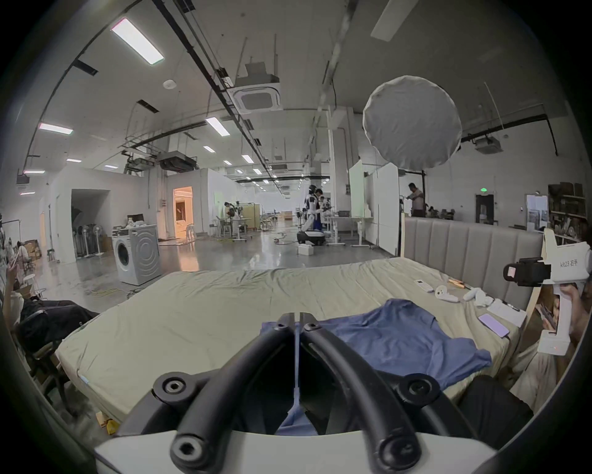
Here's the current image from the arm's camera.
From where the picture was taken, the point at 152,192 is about 18.8 feet away.
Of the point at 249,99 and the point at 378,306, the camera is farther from the point at 249,99.
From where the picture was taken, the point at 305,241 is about 14.4 feet away.
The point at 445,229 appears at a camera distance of 2.8 feet.
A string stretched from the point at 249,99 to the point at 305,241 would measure 11.5 feet.
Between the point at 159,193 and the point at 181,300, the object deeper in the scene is the point at 159,193.
